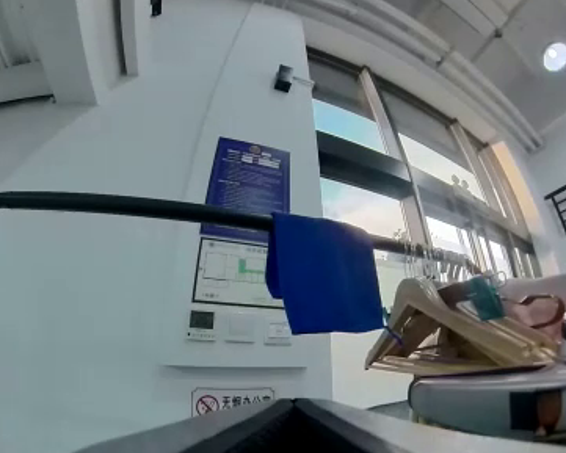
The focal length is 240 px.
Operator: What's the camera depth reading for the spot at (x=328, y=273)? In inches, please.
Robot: 11.2 inches
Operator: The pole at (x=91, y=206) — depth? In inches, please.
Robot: 10.4 inches
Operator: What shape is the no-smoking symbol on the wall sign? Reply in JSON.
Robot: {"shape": "circle"}
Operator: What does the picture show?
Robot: A blue cloth hangs over a dark rail beside a cluster of clothes hangers, in a white-walled room with tall windows and signs on the wall.
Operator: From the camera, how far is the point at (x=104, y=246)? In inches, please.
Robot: 24.6 inches
